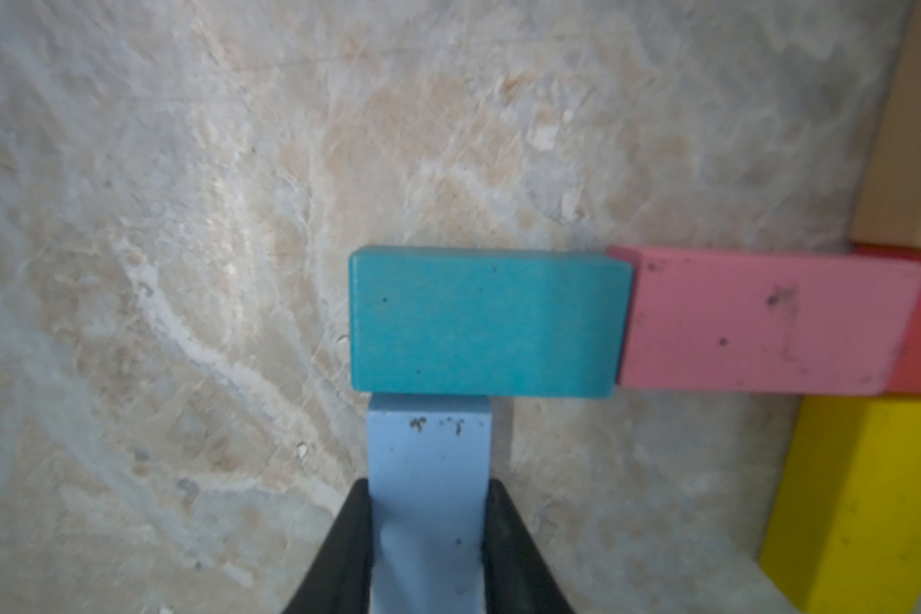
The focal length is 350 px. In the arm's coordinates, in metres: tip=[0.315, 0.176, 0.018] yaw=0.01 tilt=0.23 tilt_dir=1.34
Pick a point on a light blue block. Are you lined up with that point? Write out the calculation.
Light blue block: pixel (429, 457)
Where the gripper would land: (434, 499)
Gap right in the picture: about -0.002 m
Gap up in the picture: about 0.019 m
Picture right, in the arm's axes = (cos(yaw), sin(yaw)) = (cos(0.01), sin(0.01)) = (1.000, 0.010)
Picture up, in the arm's axes = (-sin(yaw), cos(yaw)) = (-0.010, 1.000)
Move = gap right * picture right + gap up * picture up = -0.002 * (1.000, 0.010) + 0.019 * (-0.010, 1.000) = (-0.002, 0.019) m
Target = tip + move = (0.315, 0.176) + (-0.002, 0.019) = (0.313, 0.195) m
Distance to move = sqrt((-0.002)^2 + 0.019^2) = 0.019 m
Lined up (within 0.02 m)? 0.019 < 0.02, so yes
